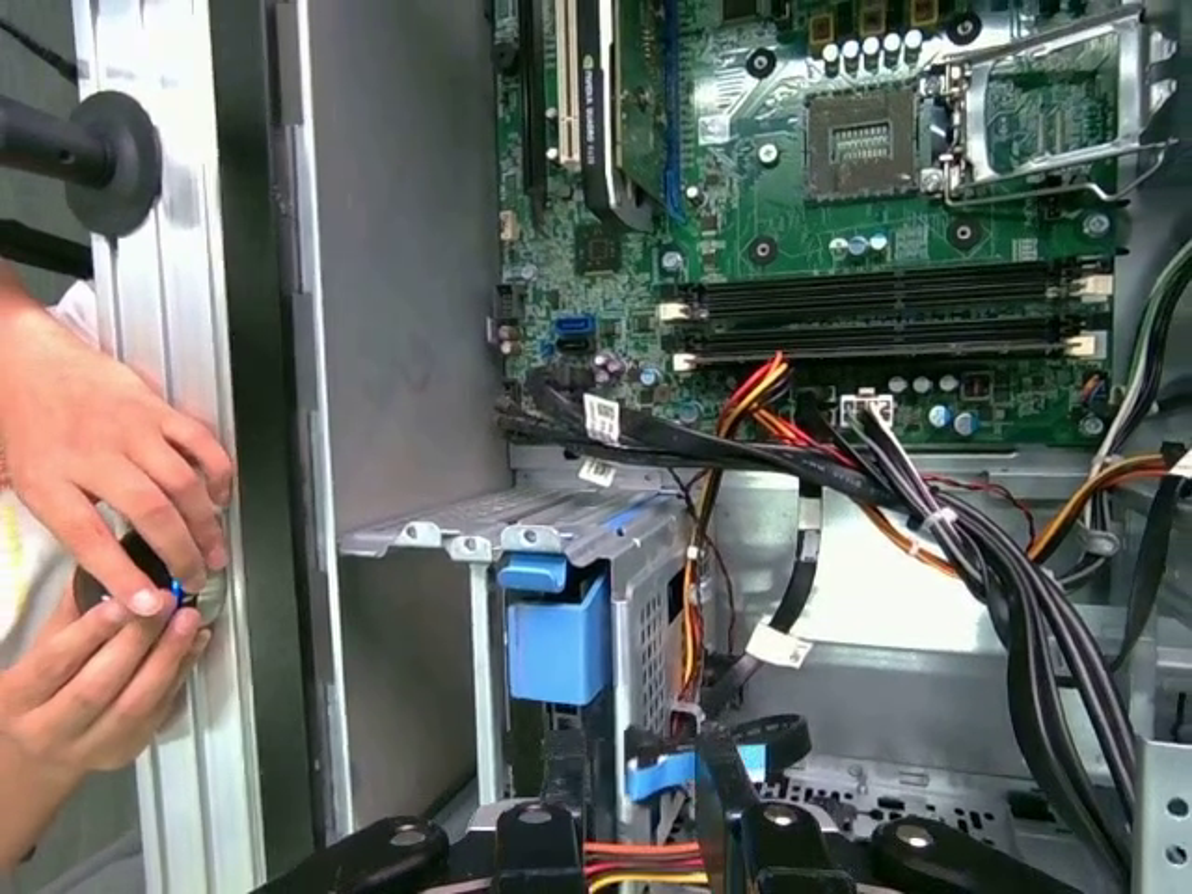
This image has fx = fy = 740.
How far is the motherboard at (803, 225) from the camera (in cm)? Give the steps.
Physical size ≈ 24.4 cm
Edge pixels: (500, 225), (1124, 225)
Size in the image = 1124 - 500 = 624 px
Depth = focal length · physical size / size in the image = 740 · 24.4 / 624 = 28.9 cm
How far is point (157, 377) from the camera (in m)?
0.444
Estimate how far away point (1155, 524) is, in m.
0.205
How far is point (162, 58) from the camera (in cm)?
42.1
